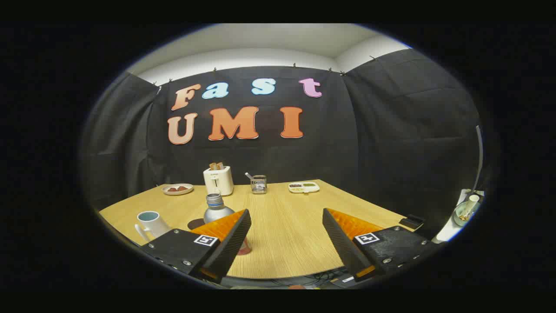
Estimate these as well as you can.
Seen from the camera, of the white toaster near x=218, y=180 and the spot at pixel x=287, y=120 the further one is the spot at pixel x=287, y=120.
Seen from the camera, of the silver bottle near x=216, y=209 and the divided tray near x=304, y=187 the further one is the divided tray.
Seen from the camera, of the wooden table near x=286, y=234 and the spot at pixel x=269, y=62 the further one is the spot at pixel x=269, y=62.
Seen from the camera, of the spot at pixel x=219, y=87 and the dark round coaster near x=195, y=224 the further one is the spot at pixel x=219, y=87.
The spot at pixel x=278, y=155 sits 96.6 cm from the camera.
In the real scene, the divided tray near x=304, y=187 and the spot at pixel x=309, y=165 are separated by 30.6 cm, point to point.
